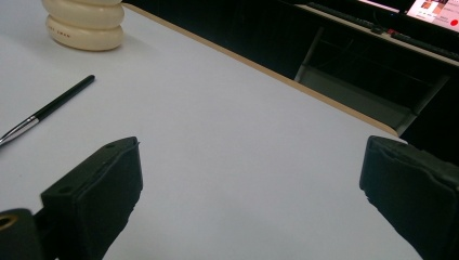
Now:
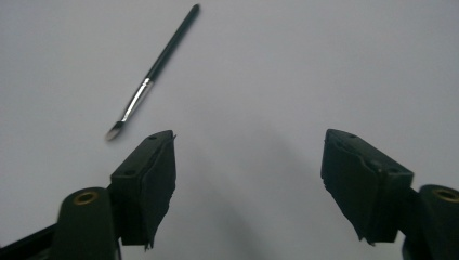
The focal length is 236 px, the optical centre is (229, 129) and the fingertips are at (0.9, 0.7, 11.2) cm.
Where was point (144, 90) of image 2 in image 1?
[28, 123]
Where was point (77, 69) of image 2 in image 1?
out of view
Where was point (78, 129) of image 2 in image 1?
out of view
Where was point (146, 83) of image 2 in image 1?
[31, 119]
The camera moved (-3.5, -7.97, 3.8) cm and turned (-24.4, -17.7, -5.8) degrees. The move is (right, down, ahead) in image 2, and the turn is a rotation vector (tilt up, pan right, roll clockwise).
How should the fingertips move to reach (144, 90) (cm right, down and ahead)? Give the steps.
Match in image 1: (28, 123)
Lens distortion: small
Without the rotation = (28, 123) rotated by (24.4, 17.7, 5.8) degrees = (122, 9)
Disparity in y = 9 - 90 = -81 px
Pixels from centre = 9 - 129 = -120 px
Depth = (focal length * move down - pixels from centre * move ahead) / disparity = (236 * (-7.97) - (-120) * 3.8) / (-81) = (-1880.92 - (-456)) / (-81) = -1424.92 / (-81) = 17.6 cm
Right of the camera = (x - centre x) * depth / focal length = (144 - 229) * 17.6 / 236 = -6.3 cm
Down from the camera = (y - centre y) * depth / focal length = (90 - 129) * 17.6 / 236 = -2.9 cm
From the fingertips = (right, down, depth) - fingertips = (-6.3, -2.9, 17.6) - (0.9, 0.7, 11.2) = (-7.2, -3.6, 6.4) cm
If I closed now, would that point be between the fingertips? no
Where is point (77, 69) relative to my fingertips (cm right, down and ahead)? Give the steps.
Match in image 1: out of view, so can't triangulate
Depth ~ 18.6 cm
Right of the camera = (x - centre x) * depth / focal length = (77 - 229) * 18.6 / 236 = -12.0 cm
Down from the camera = (y - centre y) * depth / focal length = (69 - 129) * 18.6 / 236 = -4.7 cm
From the fingertips = (right, down, depth) - fingertips = (-12.0, -4.7, 18.6) - (0.9, 0.7, 11.2) = (-12.9, -5.4, 7.4) cm
If I closed now, would that point be between the fingertips? no
